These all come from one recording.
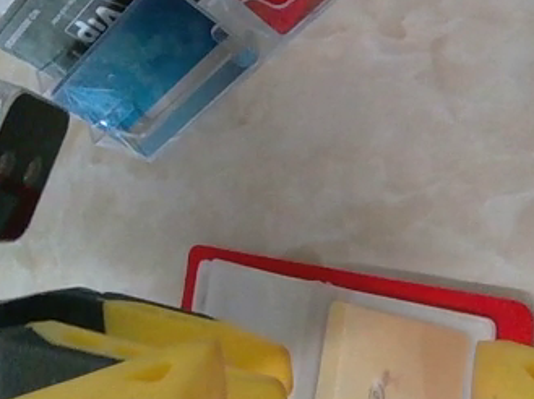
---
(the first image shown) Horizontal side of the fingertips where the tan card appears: right
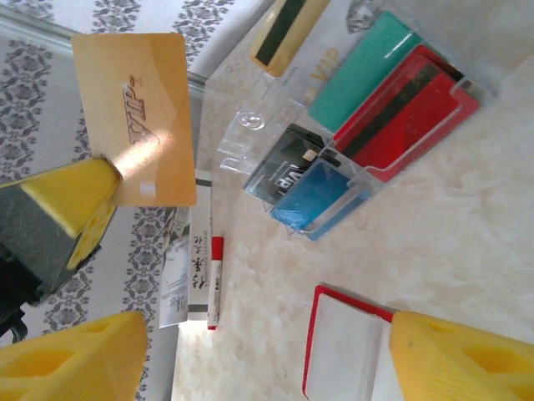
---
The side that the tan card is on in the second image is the left.
